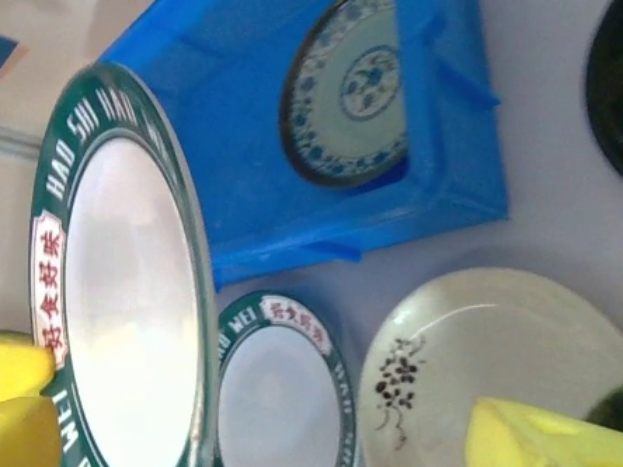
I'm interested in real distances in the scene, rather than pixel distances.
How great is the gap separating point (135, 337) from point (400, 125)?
21.1 centimetres

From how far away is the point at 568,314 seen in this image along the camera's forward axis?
26.3 cm

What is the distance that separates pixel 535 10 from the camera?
0.31m

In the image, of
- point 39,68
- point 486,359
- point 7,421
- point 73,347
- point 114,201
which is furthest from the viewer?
point 39,68

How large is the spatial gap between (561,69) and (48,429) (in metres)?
0.30

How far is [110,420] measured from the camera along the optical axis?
0.22 m

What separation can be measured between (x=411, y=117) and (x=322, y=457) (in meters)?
0.23

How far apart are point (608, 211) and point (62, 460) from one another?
0.27 m

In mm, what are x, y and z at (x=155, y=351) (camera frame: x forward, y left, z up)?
(212, 61, -46)

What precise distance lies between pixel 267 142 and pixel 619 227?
26.8 centimetres

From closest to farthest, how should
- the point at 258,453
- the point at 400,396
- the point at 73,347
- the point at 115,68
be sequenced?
the point at 115,68 < the point at 73,347 < the point at 400,396 < the point at 258,453

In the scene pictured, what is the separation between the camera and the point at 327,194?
0.40m

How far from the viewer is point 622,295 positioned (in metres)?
0.26

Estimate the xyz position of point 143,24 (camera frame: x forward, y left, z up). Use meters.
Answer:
(0.458, 0.144, 0.180)

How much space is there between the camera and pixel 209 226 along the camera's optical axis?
0.49 metres

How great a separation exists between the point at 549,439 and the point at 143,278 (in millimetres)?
170

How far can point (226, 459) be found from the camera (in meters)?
0.42

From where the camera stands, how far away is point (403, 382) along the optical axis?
1.063ft

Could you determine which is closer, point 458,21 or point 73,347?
point 73,347

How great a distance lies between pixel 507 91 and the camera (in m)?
0.32

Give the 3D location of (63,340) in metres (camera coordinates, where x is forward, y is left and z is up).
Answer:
(0.250, 0.117, -0.051)

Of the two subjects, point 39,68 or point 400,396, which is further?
point 39,68

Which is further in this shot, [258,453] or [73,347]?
[258,453]
